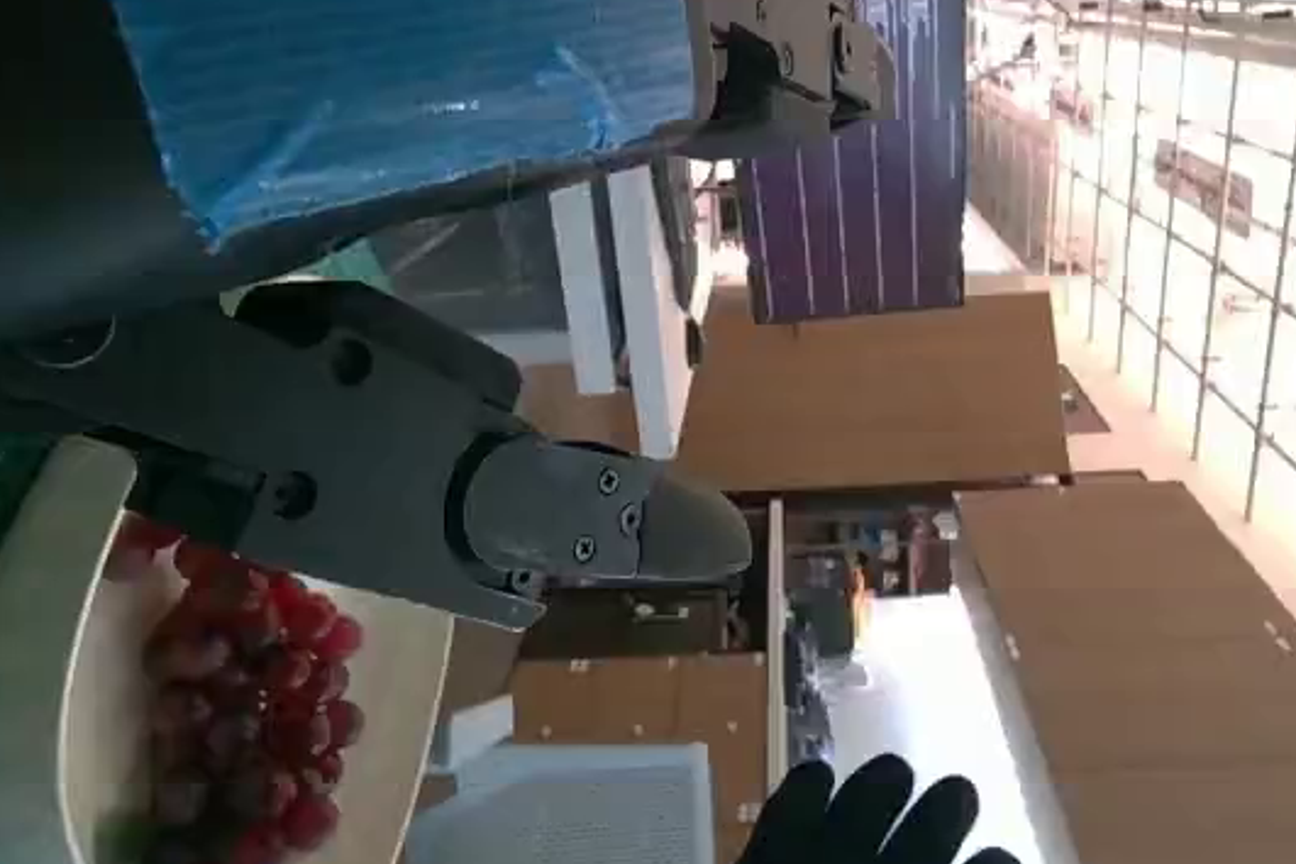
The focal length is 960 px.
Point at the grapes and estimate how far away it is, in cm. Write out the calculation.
Pixel: (242, 706)
Edges: (148, 733), (363, 721)
Size in the image = sqrt((363 - 148)^2 + (733 - 721)^2) = 215 px
Actual size: about 7.3 cm
Distance from the camera = focal length * actual size / size in the image = 960 * 7.3 / 215 = 32.6 cm
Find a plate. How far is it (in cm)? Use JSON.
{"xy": [20, 748], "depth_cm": 22.8}
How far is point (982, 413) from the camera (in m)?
3.398
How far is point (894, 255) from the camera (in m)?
1.496
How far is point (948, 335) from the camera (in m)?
3.483
